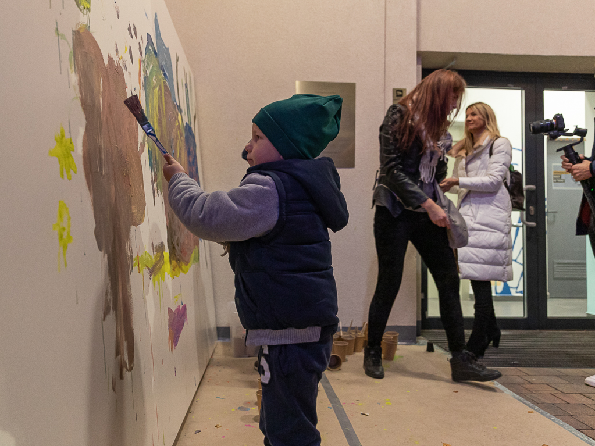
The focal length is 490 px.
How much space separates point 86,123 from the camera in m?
1.00

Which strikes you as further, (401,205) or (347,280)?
(347,280)

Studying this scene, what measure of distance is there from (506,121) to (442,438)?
299 cm

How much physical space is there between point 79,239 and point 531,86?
3.97m

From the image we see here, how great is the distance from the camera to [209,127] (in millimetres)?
3357

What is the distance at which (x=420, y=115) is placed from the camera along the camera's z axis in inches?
92.9

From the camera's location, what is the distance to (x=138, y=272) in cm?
132

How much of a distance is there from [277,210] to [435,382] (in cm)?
169

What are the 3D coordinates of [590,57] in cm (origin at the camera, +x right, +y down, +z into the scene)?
(222, -125, 367)

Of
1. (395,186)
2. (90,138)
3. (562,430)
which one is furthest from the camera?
(395,186)

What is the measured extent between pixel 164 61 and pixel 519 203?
7.56 feet

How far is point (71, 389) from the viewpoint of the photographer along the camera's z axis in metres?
0.83

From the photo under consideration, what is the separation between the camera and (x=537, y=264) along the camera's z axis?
3.92 metres

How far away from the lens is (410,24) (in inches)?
134

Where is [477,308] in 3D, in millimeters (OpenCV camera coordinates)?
(1004, 476, 2704)

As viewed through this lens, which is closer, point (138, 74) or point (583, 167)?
point (138, 74)

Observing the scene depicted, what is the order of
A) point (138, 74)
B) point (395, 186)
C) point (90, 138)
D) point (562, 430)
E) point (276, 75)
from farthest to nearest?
point (276, 75), point (395, 186), point (562, 430), point (138, 74), point (90, 138)

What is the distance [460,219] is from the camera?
2409mm

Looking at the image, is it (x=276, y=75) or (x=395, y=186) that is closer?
(x=395, y=186)

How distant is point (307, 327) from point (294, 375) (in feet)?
0.38

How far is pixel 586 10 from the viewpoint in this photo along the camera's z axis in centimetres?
362

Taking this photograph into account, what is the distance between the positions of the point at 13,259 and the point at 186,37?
298cm

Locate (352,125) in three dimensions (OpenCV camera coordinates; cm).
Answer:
(39, -69, 343)
